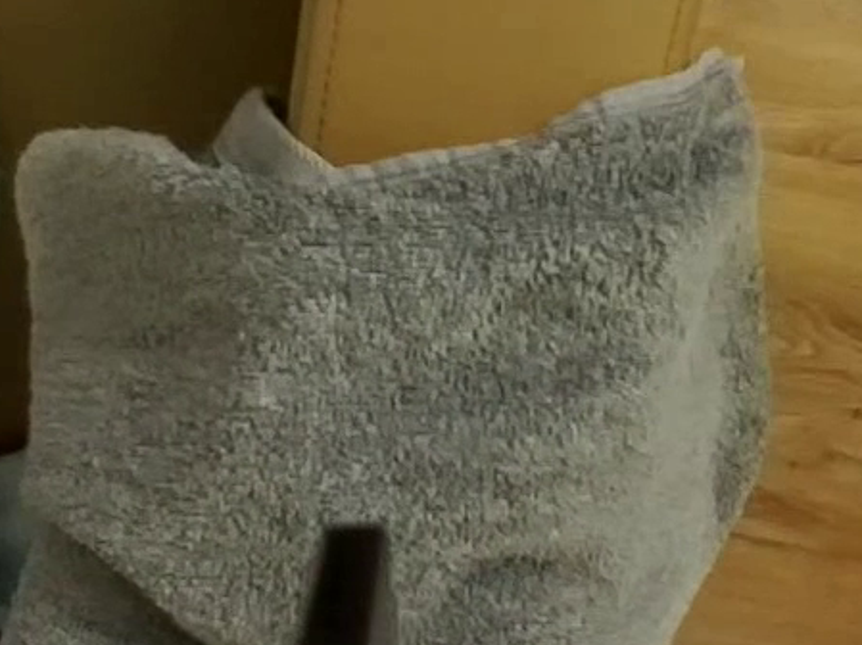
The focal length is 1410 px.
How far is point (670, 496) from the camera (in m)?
0.412
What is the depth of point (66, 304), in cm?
42.3
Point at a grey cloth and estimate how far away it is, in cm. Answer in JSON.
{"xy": [427, 344], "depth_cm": 36.0}
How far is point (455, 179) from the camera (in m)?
0.373
